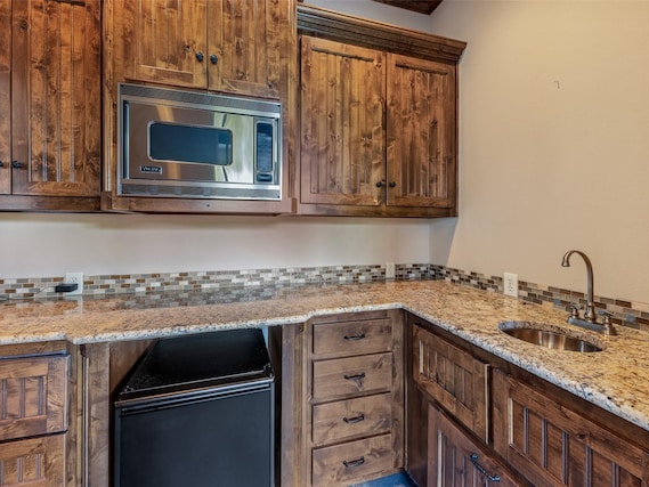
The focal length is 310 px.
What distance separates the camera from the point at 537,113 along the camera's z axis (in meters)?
1.58

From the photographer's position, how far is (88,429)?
44.0 inches

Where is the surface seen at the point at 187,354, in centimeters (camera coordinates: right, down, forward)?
(-65, 53, 146)

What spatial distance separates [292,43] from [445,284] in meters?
1.68

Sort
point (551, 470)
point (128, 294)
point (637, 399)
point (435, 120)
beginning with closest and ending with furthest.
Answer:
point (637, 399), point (551, 470), point (128, 294), point (435, 120)

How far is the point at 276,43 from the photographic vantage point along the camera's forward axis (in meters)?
1.55

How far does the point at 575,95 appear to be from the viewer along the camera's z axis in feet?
4.64

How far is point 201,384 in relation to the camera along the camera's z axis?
121 cm

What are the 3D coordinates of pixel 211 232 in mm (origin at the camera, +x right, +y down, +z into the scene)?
(-707, -71, 1921)

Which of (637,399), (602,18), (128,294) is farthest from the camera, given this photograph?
(128,294)

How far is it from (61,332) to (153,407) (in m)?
0.43

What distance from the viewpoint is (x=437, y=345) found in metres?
1.40

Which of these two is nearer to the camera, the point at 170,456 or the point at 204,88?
the point at 170,456

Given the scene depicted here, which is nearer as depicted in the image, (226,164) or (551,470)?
(551,470)

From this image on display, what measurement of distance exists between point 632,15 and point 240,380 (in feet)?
6.69

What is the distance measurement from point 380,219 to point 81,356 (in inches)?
73.8

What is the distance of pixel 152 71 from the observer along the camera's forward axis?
1372mm

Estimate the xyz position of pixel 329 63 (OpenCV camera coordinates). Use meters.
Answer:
(0.02, -1.02, 1.78)

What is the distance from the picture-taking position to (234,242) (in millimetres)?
1965

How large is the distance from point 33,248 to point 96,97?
0.88 metres

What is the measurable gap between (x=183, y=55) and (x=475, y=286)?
203 cm

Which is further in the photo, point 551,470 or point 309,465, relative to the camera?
point 309,465

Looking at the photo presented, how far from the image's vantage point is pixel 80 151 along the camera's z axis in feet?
4.57
